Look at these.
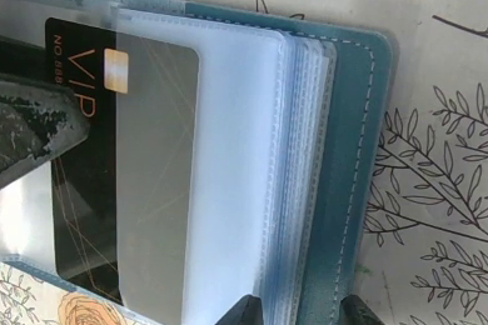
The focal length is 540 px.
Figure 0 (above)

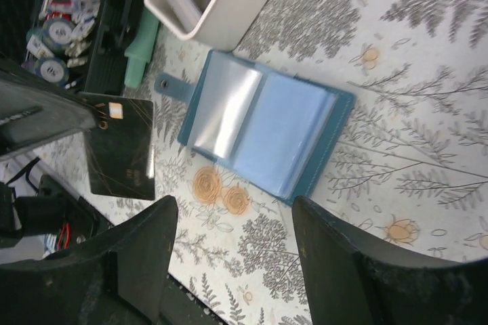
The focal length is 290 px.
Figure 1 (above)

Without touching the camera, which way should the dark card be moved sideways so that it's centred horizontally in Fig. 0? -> Right
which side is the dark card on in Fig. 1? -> Left
